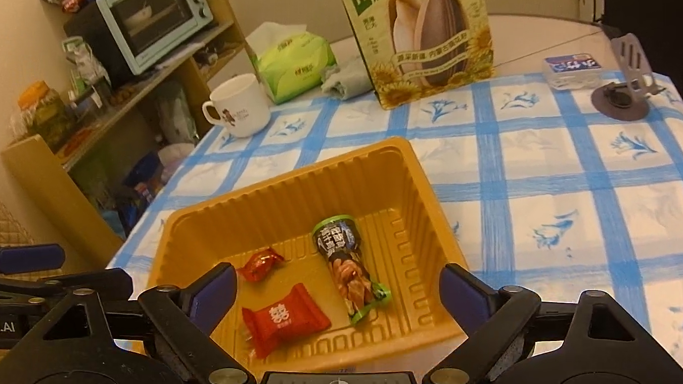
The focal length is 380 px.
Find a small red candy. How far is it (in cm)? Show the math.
Position in the image: (259, 265)
Endpoints: (244, 278), (276, 251)
Apparent size = √((276 - 244)² + (278 - 251)²) = 42 px
Actual size ≈ 4.3 cm
Depth = focal length · actual size / apparent size = 380 · 4.3 / 42 = 38.9 cm
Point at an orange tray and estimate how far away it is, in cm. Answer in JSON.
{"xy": [379, 183], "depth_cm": 37.6}
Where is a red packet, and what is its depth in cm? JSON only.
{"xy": [295, 315], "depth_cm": 29.8}
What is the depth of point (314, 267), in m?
0.361
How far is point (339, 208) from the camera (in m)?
0.385
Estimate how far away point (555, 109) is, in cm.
42.5
